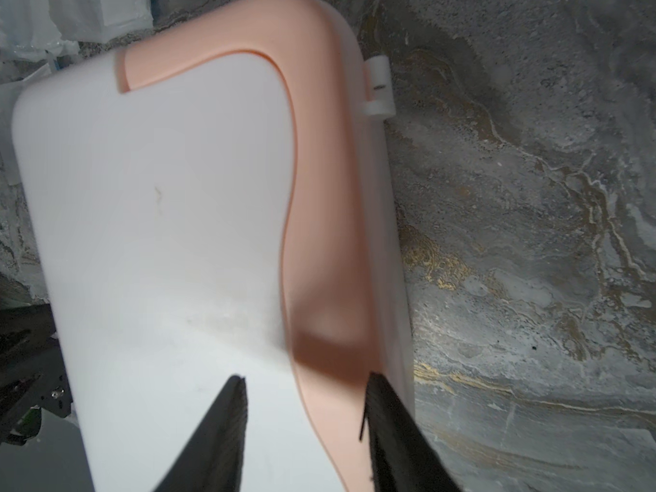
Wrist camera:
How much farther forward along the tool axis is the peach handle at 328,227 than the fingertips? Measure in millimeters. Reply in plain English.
Looking down the gripper's axis, the fingertips are behind the peach handle at 328,227 by 29mm.
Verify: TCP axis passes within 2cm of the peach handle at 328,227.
no
